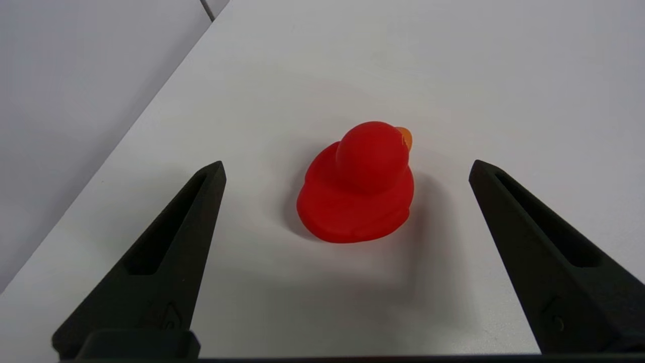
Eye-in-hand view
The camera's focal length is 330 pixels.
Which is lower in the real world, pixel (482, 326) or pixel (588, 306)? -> It's pixel (482, 326).
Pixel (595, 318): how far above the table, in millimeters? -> It's 66 millimetres up.
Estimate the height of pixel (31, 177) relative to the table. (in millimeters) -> It's 22 millimetres up.
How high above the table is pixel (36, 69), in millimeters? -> It's 51 millimetres up.
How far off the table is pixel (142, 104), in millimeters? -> It's 0 millimetres up.
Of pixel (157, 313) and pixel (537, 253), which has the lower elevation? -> Pixel (537, 253) is lower.
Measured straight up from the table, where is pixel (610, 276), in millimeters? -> Its height is 61 millimetres.
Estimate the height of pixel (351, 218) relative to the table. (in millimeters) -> It's 20 millimetres up.
